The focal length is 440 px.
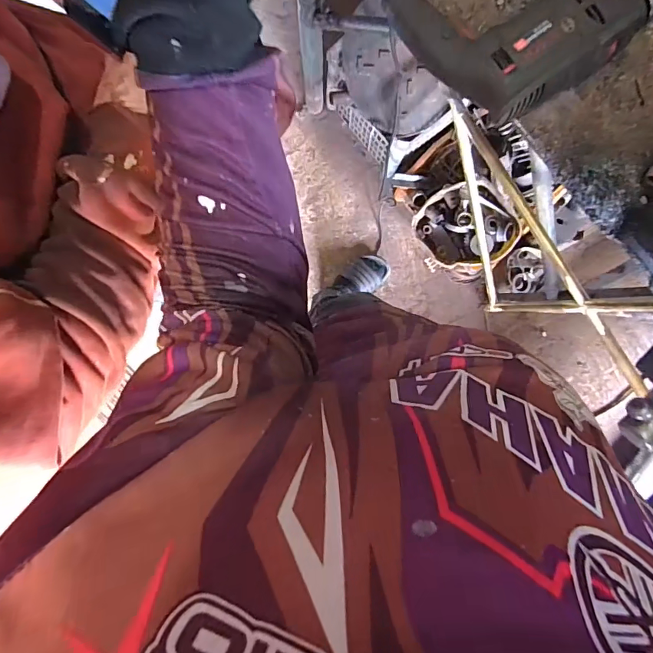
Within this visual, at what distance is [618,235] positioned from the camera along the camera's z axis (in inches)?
17.45

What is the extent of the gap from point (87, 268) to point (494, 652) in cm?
30.5

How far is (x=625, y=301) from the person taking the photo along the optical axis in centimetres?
46.1

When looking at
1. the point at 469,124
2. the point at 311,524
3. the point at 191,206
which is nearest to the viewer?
the point at 311,524

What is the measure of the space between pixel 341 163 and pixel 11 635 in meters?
1.348

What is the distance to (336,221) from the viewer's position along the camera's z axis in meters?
1.323

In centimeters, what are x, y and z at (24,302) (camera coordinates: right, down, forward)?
(-15.9, -1.4, 25.5)

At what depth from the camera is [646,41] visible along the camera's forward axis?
1.414ft

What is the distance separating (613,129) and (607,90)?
0.139 ft

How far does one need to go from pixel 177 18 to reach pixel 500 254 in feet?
3.516

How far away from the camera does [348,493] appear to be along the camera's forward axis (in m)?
0.170

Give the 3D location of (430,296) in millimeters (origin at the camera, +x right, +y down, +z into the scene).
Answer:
(329, -96, 1332)

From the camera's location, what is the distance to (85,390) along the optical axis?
313 millimetres

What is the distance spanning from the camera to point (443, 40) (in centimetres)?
38.7

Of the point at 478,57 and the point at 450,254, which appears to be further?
the point at 450,254

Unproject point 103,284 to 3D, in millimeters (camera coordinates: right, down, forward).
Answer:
(-149, -30, 315)

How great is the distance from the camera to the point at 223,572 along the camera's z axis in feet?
0.470

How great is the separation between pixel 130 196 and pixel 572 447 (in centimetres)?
34.6

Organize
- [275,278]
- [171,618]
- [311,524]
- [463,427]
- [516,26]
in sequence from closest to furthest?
[171,618] → [311,524] → [463,427] → [275,278] → [516,26]

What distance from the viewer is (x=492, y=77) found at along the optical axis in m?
0.383

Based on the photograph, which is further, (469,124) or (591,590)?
(469,124)

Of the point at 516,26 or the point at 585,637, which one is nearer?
the point at 585,637

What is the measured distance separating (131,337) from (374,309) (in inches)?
12.17
